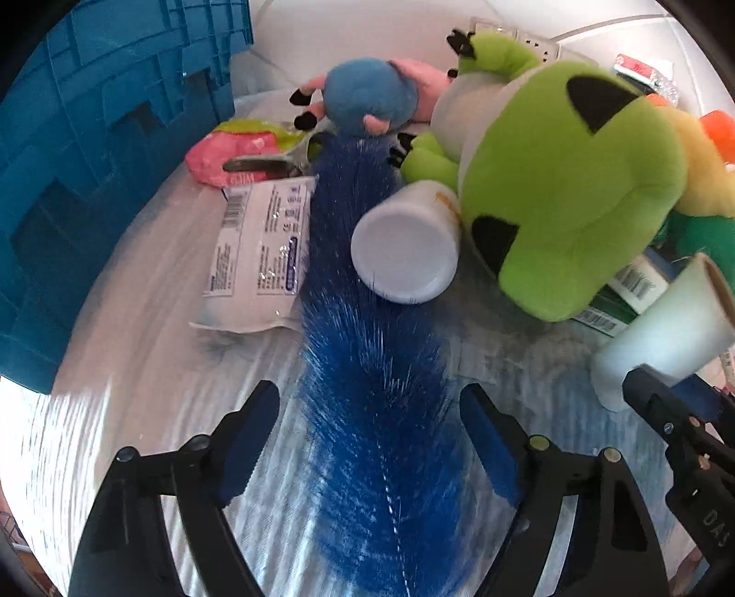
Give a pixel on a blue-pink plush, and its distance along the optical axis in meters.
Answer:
[372, 97], 0.214 meters

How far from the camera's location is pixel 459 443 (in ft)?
0.36

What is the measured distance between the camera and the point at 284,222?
0.15 metres

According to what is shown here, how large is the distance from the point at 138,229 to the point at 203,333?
6.97 inches

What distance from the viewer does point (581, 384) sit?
0.404ft

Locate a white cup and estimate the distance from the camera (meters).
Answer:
[404,244], 0.102 meters

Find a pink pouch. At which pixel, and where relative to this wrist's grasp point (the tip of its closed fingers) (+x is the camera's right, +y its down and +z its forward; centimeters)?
(234,152), offset (-11.4, -17.2, 6.7)

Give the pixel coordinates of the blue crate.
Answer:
[92,161]

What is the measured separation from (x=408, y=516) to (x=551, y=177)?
0.438 feet

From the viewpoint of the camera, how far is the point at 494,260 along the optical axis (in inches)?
4.18

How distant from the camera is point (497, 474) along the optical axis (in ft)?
0.23

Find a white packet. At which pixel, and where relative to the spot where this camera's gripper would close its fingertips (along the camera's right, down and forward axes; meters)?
(262, 248), offset (-0.057, -0.068, 0.014)

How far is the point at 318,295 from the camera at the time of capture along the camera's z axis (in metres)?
0.13

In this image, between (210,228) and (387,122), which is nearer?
(210,228)

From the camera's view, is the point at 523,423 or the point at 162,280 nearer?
the point at 523,423

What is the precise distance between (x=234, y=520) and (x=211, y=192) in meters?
0.26

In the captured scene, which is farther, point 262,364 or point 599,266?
point 262,364

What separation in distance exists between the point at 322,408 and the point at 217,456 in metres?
0.06

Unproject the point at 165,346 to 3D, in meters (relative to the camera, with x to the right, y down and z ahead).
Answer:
(-0.124, 0.022, 0.141)

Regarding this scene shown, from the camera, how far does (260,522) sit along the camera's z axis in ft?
0.31

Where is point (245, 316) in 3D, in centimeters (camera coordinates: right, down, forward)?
(-6.2, 0.3, 13.6)

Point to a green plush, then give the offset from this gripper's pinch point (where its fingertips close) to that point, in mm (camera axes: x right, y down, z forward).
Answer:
[565, 193], offset (67, -74, -60)

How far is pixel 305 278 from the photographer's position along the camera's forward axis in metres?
0.14
